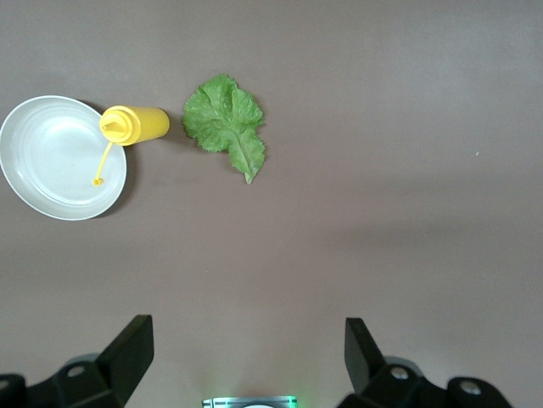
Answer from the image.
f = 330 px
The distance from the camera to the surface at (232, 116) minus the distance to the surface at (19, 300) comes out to -95 millimetres.
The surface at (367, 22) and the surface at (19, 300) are 777 millimetres apart.
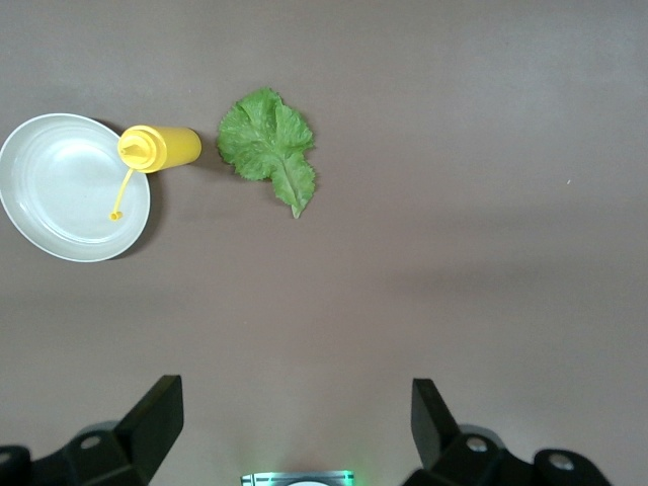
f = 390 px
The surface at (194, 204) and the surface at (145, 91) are 157 millimetres apart.
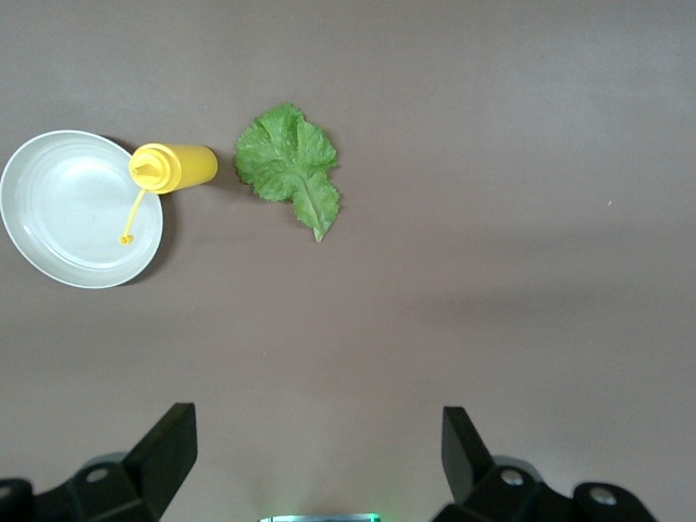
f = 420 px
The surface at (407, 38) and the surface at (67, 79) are 410 millimetres apart.
